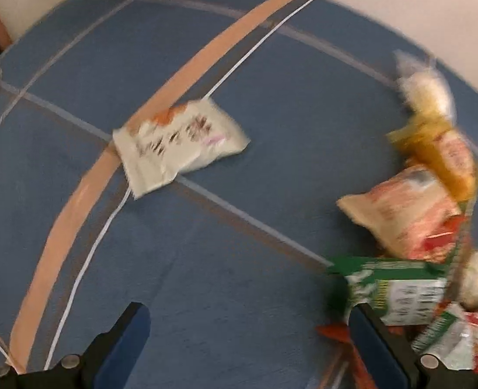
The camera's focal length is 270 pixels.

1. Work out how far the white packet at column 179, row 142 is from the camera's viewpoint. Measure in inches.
The depth at the white packet at column 179, row 142 is 7.6 inches.
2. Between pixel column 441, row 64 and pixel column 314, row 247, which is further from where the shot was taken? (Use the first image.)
When pixel column 314, row 247 and pixel column 441, row 64 are compared by camera distance, the farther is pixel column 441, row 64.
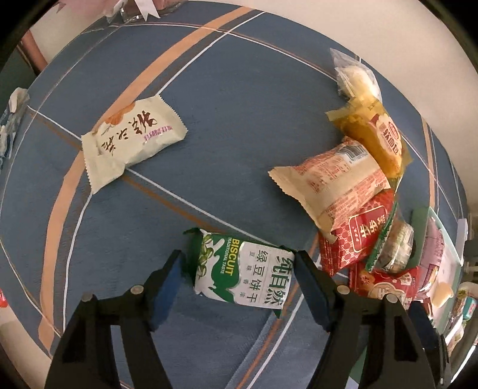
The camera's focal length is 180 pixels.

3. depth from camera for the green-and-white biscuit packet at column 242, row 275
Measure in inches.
The depth at the green-and-white biscuit packet at column 242, row 275 is 3.8 inches.
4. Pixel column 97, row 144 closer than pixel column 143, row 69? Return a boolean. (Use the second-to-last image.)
True
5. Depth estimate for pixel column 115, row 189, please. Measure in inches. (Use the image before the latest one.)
The range from the camera to pixel column 115, row 189 is 7.7 inches.
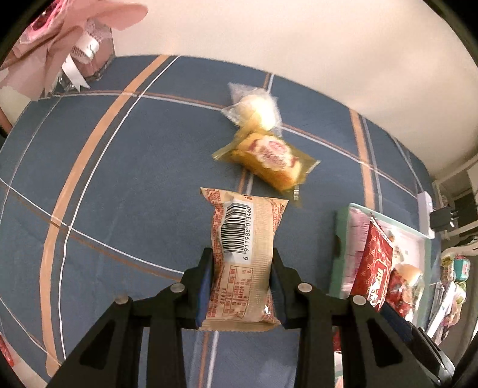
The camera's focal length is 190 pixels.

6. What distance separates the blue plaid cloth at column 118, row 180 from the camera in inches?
In this image, the depth of the blue plaid cloth at column 118, row 180 is roughly 7.4 inches.
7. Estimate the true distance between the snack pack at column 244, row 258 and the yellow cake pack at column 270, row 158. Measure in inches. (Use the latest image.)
The estimated distance from the yellow cake pack at column 270, row 158 to the snack pack at column 244, row 258 is 4.6 inches.
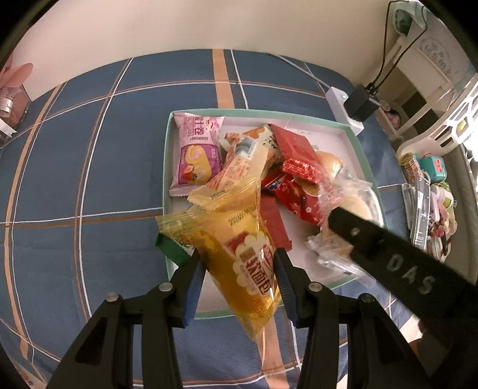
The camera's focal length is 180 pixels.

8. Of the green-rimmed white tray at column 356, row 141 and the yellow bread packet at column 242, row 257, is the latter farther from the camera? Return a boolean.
False
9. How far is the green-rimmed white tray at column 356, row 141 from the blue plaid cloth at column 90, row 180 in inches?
The actual distance between the green-rimmed white tray at column 356, row 141 and the blue plaid cloth at column 90, row 180 is close to 16.1 inches.
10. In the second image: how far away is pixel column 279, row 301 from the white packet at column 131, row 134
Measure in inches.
The white packet at column 131, row 134 and pixel column 279, row 301 are 6.1 inches apart.
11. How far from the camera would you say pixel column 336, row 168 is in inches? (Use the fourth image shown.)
The camera is separated from pixel column 336, row 168 by 8.2 inches.
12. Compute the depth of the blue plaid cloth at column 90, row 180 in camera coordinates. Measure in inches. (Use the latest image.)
From the lens, the blue plaid cloth at column 90, row 180 is about 7.1 inches away.
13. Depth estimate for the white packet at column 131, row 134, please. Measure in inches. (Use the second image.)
The camera is separated from the white packet at column 131, row 134 by 4.6 inches.
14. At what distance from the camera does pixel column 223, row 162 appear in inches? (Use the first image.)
Pixel column 223, row 162 lies at roughly 8.1 inches from the camera.
